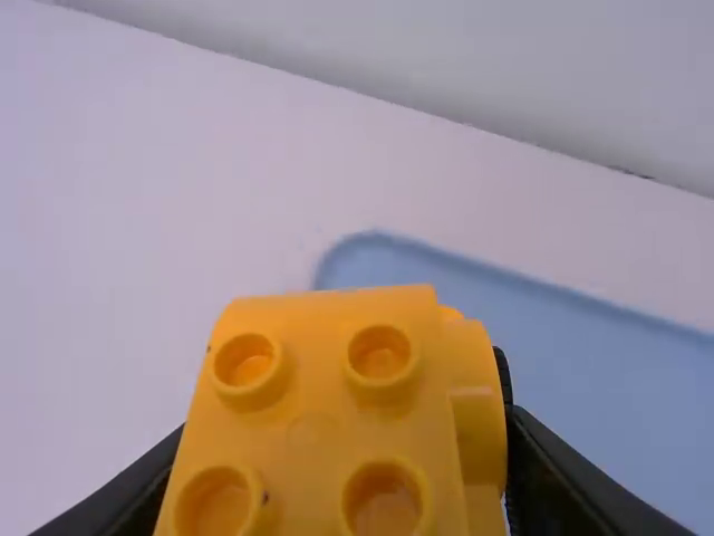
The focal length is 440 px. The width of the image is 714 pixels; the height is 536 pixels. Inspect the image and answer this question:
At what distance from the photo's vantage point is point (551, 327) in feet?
0.823

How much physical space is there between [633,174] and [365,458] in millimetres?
379

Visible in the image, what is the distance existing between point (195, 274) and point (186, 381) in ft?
0.194

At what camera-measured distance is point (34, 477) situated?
0.173m

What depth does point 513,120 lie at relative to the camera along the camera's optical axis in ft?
1.156

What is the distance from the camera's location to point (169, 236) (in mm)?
244

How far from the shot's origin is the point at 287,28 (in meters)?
0.337

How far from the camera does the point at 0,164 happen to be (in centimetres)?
25.1

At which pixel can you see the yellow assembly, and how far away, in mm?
(325, 414), 67 mm

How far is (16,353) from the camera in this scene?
197mm

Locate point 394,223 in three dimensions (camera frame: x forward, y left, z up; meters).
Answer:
(0.276, -0.023, 0.031)

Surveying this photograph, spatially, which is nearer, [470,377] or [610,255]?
[470,377]

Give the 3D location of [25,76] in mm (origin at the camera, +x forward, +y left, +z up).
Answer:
(293, 226, 133)

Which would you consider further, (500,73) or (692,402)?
(500,73)

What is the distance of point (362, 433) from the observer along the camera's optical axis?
0.065 meters

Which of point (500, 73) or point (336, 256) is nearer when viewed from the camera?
point (336, 256)

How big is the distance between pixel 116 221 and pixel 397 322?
226 millimetres

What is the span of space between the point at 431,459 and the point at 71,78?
355 millimetres
